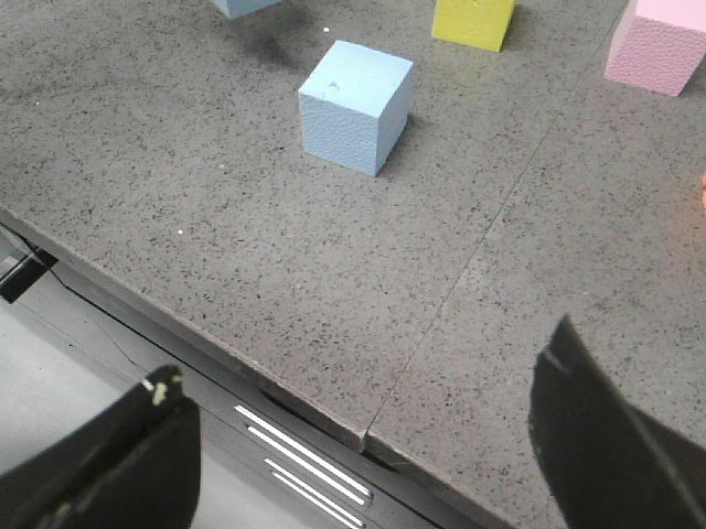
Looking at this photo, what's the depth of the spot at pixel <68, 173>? Approx. 40.0 cm.
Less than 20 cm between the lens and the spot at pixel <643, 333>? No.
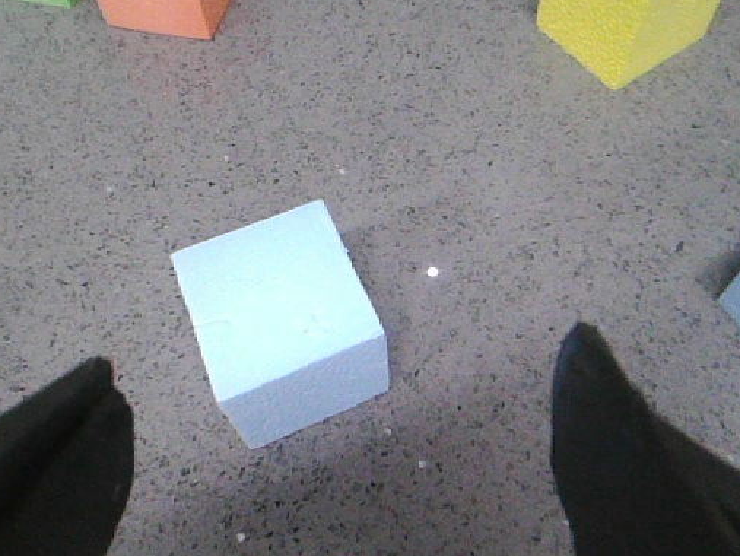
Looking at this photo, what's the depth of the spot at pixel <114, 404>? Approx. 9.9 cm.
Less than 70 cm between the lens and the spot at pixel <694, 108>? Yes.
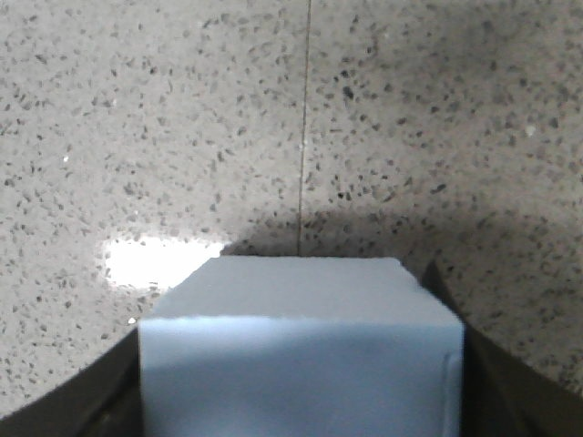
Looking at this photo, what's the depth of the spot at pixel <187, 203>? Approx. 14.6 cm.
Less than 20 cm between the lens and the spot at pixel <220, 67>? Yes.
